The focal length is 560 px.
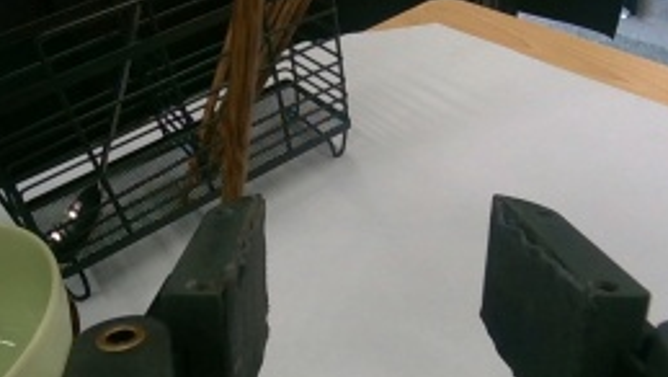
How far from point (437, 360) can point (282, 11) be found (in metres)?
0.199

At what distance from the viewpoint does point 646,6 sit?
175.8 centimetres

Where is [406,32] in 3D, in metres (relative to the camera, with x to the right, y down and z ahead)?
(0.066, -0.142, 0.516)

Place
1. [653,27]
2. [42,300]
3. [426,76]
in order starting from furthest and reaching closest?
1. [653,27]
2. [426,76]
3. [42,300]

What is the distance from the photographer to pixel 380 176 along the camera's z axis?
0.366 m

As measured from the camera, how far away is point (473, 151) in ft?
1.219

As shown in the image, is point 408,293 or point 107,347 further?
point 408,293

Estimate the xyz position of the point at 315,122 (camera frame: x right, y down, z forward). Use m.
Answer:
(-0.013, -0.045, 0.391)

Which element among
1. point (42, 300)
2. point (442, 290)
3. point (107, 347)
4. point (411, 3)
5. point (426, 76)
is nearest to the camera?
point (107, 347)

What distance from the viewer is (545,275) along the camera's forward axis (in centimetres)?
8.1

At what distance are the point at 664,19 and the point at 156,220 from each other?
186.7 cm

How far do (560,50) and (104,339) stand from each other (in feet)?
1.633

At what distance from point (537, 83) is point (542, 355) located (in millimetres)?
373

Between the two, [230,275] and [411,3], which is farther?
[411,3]

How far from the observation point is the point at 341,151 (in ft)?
1.273

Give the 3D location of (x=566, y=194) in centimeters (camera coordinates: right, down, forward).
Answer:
(13.6, 0.4, 32.8)

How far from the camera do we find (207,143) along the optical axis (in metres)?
0.335

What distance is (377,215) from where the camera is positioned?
338mm

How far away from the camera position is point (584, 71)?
45.8cm

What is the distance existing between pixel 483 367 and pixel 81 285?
0.233m

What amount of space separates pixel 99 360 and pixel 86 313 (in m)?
0.277

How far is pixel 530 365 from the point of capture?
0.086m
